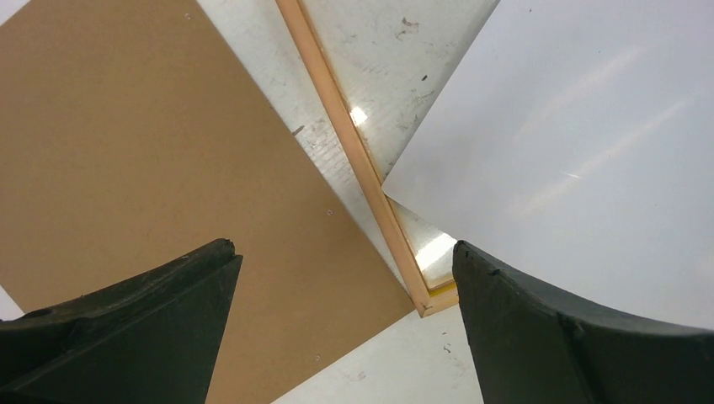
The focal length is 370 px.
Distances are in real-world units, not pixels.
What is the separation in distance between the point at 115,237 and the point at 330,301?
0.669 ft

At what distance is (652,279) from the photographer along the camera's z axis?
319 mm

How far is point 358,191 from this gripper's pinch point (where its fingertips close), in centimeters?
17.1

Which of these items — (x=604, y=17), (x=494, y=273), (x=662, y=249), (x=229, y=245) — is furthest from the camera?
(x=662, y=249)

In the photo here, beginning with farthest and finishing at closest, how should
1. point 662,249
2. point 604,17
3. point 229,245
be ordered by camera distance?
point 662,249 > point 604,17 > point 229,245

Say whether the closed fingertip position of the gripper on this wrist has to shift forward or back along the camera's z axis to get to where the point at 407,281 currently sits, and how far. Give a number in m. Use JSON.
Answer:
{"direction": "forward", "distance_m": 0.168}

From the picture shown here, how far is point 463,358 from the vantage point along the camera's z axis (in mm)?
336

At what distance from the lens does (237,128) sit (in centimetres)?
31.2

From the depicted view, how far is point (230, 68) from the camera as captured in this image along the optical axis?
1.001 feet

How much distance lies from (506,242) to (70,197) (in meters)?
0.39

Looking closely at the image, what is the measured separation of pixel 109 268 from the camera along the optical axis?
333 mm

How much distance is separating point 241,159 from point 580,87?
29.2 cm

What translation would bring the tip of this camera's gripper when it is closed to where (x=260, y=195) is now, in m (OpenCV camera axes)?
(-0.077, -0.027, 0.170)

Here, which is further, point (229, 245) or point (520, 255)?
point (520, 255)

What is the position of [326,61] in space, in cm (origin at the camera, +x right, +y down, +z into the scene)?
(-2.4, -12.2, 30.5)

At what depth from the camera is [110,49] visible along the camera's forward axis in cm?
30.6

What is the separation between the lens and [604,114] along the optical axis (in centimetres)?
30.2

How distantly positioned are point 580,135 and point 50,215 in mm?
472

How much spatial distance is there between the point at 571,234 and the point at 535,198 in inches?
1.82

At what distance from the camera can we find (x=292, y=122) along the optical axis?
312 mm

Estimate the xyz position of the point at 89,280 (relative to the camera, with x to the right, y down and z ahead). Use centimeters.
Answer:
(-24.7, 6.9, 33.5)

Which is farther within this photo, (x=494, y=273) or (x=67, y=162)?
(x=67, y=162)

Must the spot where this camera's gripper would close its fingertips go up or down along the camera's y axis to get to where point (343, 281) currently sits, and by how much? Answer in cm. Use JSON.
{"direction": "down", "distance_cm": 5.0}

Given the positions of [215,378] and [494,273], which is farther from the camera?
[215,378]

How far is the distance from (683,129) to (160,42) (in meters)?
0.45

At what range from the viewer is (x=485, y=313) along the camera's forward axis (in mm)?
110

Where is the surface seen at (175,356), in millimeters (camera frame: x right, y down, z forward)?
(-50, 41, 100)
